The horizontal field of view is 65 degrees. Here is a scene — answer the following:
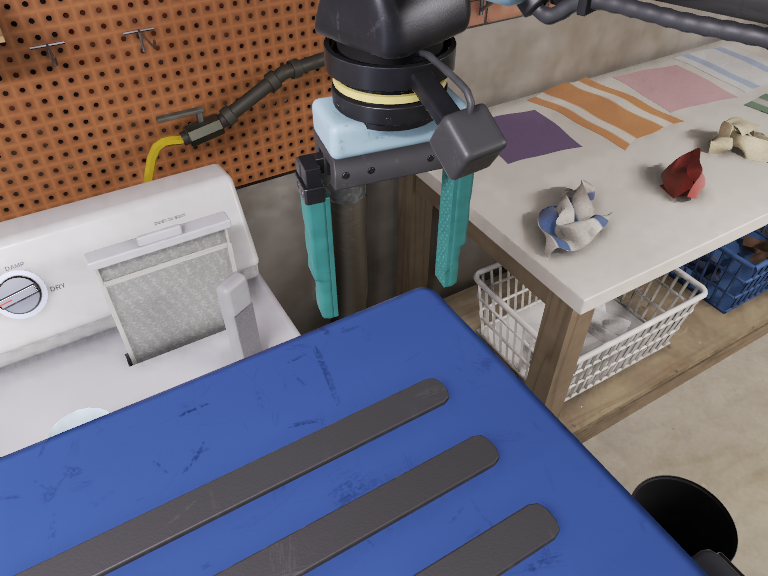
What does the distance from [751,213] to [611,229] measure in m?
0.328

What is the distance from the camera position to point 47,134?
1060 millimetres

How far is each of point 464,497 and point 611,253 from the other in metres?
1.132

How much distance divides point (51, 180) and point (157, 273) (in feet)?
1.359

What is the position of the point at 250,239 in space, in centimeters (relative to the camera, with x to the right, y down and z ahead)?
(-22.6, -8.2, 102.6)

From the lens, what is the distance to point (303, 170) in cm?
34.4

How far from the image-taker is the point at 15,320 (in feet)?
2.912

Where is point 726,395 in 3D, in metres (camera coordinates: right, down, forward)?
(1.146, 0.360, 2.030)

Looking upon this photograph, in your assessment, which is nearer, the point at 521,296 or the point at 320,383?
the point at 320,383

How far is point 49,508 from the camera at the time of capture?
18.3 centimetres

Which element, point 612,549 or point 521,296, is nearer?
point 612,549

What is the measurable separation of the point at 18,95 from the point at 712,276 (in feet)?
6.499

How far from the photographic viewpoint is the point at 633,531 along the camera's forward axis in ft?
0.585

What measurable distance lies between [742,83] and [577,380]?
3.381 feet

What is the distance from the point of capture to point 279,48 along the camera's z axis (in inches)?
46.66

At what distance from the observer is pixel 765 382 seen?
2071 millimetres

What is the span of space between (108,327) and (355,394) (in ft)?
2.863

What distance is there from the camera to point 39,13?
951mm

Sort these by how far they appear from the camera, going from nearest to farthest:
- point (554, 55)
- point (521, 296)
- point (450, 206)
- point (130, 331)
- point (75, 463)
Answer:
point (75, 463) → point (450, 206) → point (130, 331) → point (554, 55) → point (521, 296)

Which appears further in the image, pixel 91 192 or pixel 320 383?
pixel 91 192

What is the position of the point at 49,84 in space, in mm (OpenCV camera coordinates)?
(-561, -341, 1016)

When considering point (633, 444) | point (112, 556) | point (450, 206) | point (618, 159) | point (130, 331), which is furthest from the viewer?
point (633, 444)

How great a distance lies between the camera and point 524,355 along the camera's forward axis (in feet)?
6.192
